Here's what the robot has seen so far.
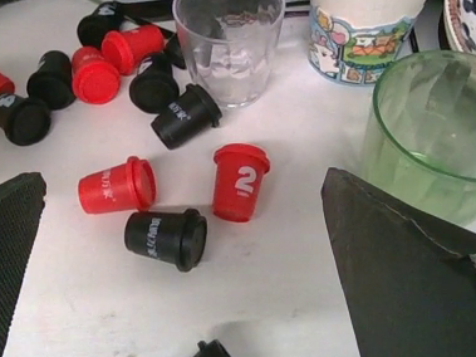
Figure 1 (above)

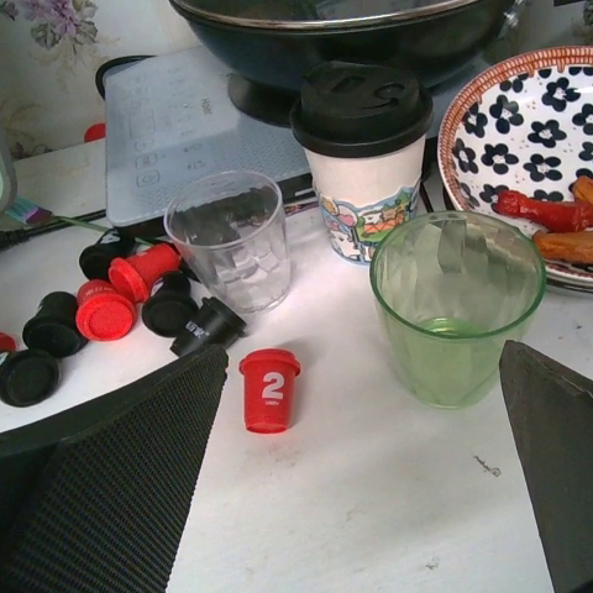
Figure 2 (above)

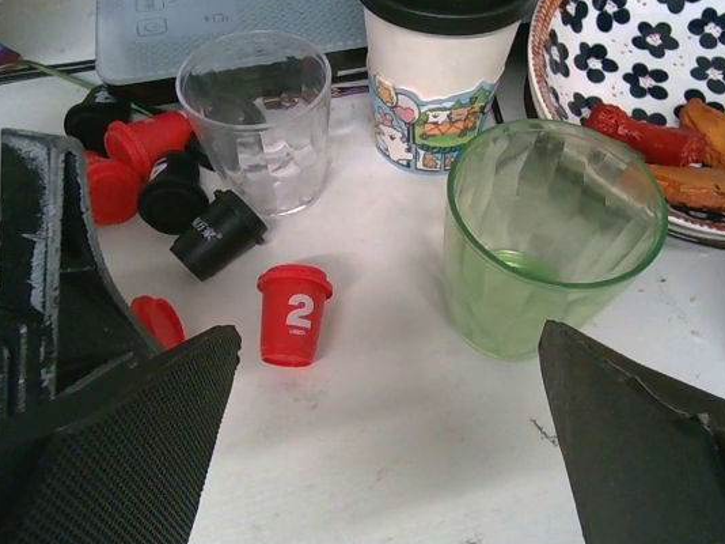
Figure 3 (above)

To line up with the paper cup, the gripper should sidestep right.
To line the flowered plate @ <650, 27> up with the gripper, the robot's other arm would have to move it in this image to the left.
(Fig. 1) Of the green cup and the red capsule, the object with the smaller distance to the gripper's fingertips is the red capsule.
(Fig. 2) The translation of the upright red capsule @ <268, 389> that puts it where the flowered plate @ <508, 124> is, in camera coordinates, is 0.165 metres to the right, 0.186 metres up and 0.099 metres forward.
